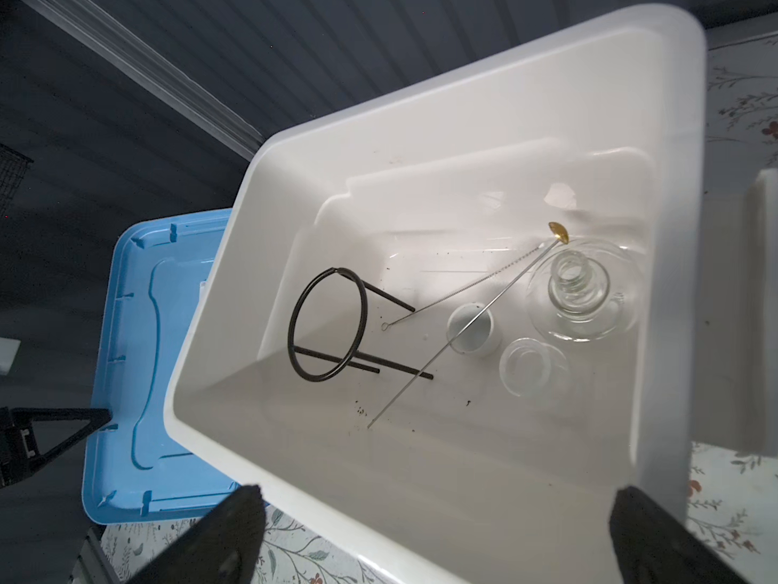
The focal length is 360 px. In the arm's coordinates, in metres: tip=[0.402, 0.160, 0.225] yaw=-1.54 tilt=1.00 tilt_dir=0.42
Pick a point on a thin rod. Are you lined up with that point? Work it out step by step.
Thin rod: at (507, 287)
Spot straight below the gripper: (581, 486)
Gap right in the image ≈ -0.038 m
Gap up in the image ≈ 0.156 m
Image right, in the arm's axes = (cos(yaw), sin(yaw)) = (cos(-1.54), sin(-1.54)) = (0.031, -1.000)
Image up, in the arm's axes = (-sin(yaw), cos(yaw)) = (1.000, 0.031)
Move = gap right * image right + gap up * image up = -0.038 * (0.031, -1.000) + 0.156 * (1.000, 0.031) = (0.155, 0.043) m
New position = tip + move = (0.402, 0.160) + (0.155, 0.043) = (0.557, 0.203) m
Length of the move = sqrt(0.155^2 + 0.043^2) = 0.161 m
Lined up (within 0.02 m)? 0.161 >= 0.02, so no
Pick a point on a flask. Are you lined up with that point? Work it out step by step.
Flask: at (580, 283)
Spot straight below the gripper: (581, 486)
Gap right in the image ≈ 0.032 m
Gap up in the image ≈ 0.110 m
Image right, in the arm's axes = (cos(yaw), sin(yaw)) = (cos(-1.54), sin(-1.54)) = (0.031, -1.000)
Image up, in the arm's axes = (-sin(yaw), cos(yaw)) = (1.000, 0.031)
Move = gap right * image right + gap up * image up = 0.032 * (0.031, -1.000) + 0.110 * (1.000, 0.031) = (0.111, -0.029) m
New position = tip + move = (0.402, 0.160) + (0.111, -0.029) = (0.513, 0.131) m
Length of the move = sqrt(0.111^2 + (-0.029)^2) = 0.115 m
Lined up (within 0.02 m)? 0.115 >= 0.02, so no
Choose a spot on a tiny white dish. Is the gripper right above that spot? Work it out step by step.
Tiny white dish: at (471, 333)
Spot straight below the gripper: (581, 486)
Gap right in the image ≈ -0.066 m
Gap up in the image ≈ 0.110 m
Image right, in the arm's axes = (cos(yaw), sin(yaw)) = (cos(-1.54), sin(-1.54)) = (0.031, -1.000)
Image up, in the arm's axes = (-sin(yaw), cos(yaw)) = (1.000, 0.031)
Move = gap right * image right + gap up * image up = -0.066 * (0.031, -1.000) + 0.110 * (1.000, 0.031) = (0.108, 0.069) m
New position = tip + move = (0.402, 0.160) + (0.108, 0.069) = (0.510, 0.229) m
Length of the move = sqrt(0.108^2 + 0.069^2) = 0.128 m
Lined up (within 0.02 m)? 0.128 >= 0.02, so no
